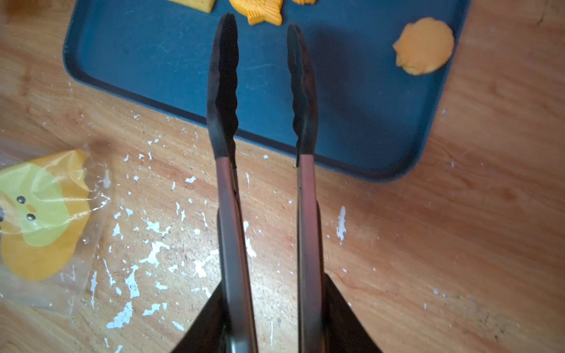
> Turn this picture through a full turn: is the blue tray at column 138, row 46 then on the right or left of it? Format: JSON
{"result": "left"}
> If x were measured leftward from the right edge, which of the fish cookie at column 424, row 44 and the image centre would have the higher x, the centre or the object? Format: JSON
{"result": "the centre"}
